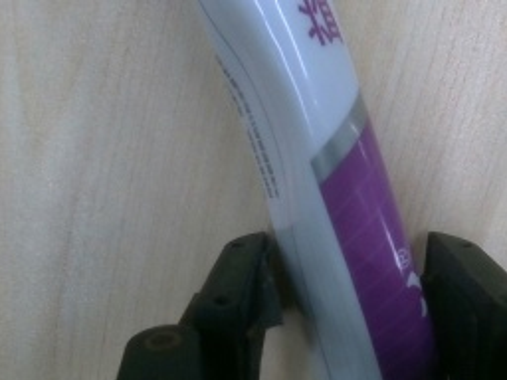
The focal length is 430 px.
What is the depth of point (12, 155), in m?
0.10
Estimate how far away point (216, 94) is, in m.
0.10
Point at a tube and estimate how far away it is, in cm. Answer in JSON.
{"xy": [276, 36], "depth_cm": 6.4}
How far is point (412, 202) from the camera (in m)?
0.10
